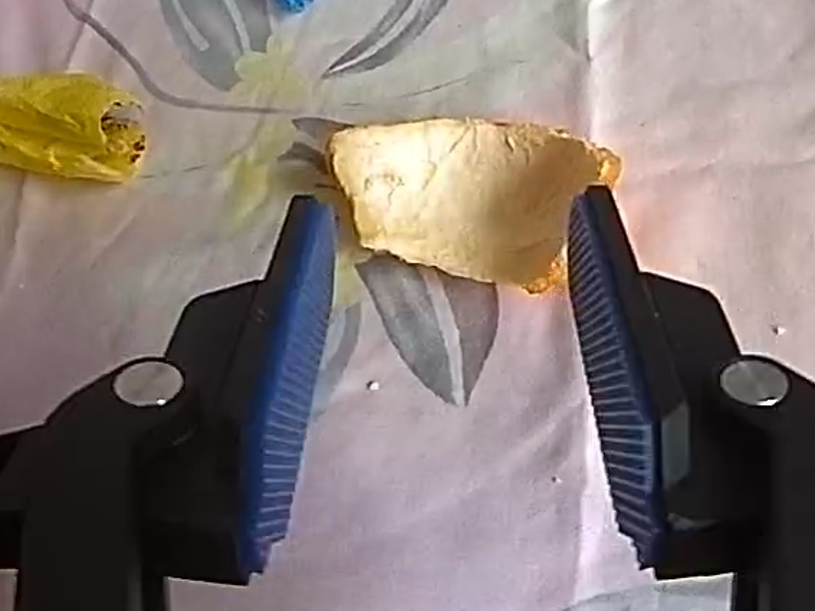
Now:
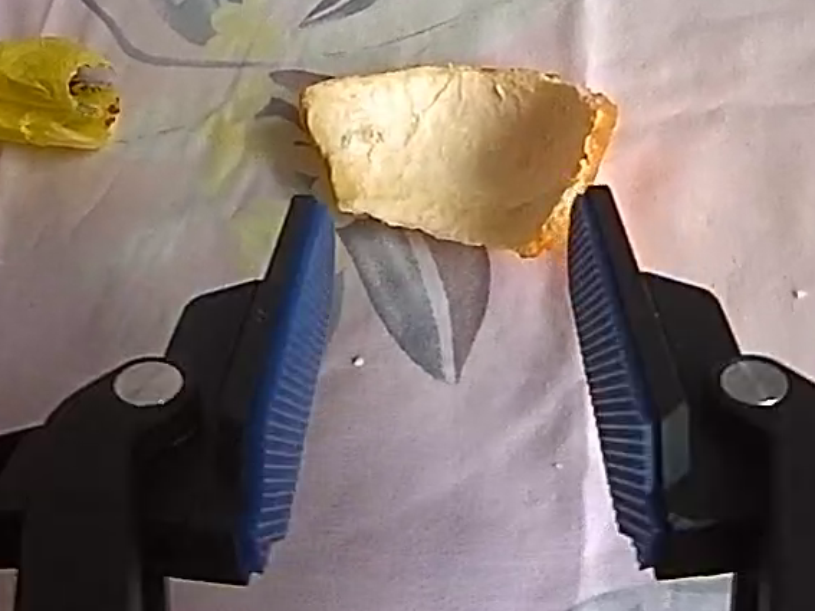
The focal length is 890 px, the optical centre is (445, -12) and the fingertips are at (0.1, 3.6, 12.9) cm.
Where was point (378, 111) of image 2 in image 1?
[399, 157]
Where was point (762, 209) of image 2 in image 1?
[747, 255]
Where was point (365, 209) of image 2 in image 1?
[384, 246]
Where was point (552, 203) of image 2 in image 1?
[559, 243]
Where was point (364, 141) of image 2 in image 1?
[385, 184]
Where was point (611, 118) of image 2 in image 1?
[616, 169]
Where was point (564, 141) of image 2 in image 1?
[569, 190]
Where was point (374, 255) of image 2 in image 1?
[389, 288]
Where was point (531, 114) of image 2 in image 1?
[539, 164]
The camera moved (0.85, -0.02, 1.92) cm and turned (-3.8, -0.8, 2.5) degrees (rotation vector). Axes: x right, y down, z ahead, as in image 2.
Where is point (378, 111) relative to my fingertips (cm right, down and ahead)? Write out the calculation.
In image 1: (399, 157)
Lens distortion: small
With the camera's turn undone = (399, 157) rotated by (3.8, 0.8, -2.5) degrees = (418, 98)
Disparity in x = 418 − 378 = 40 px
Pixels from centre = 418 − 445 = -27 px
Depth = (focal length × move right − pixels from centre × move ahead) ÷ disparity = (890 × 0.85 − (-27) × 1.92) ÷ 40 = (756.5 − (-51.84)) ÷ 40 = 808.34 ÷ 40 = 20.2 cm
Right of the camera = (x − centre x) × depth ÷ focal length = (378 − 445) × 20.2 ÷ 890 = -1.5 cm
Down from the camera = (y − centre y) × depth ÷ focal length = (111 − (-12)) × 20.2 ÷ 890 = 2.8 cm
From the fingertips = (right, down, depth) − fingertips = (-1.5, 2.8, 20.2) − (0.1, 3.6, 12.9) = (-1.6, -0.8, 7.3) cm
Would closing now pinch that exact spot? no
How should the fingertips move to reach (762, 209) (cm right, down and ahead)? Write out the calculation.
In image 1: (747, 255)
Lens distortion: too large to triangulate
Depth by eye ≈ 16.4 cm
Right of the camera ≈ 6.3 cm
Down from the camera ≈ 4.4 cm
From the fingertips = (right, down, depth) − fingertips = (6.3, 4.4, 16.4) − (0.1, 3.6, 12.9) = (6.2, 0.8, 3.5) cm
Would closing now pinch that exact spot? no
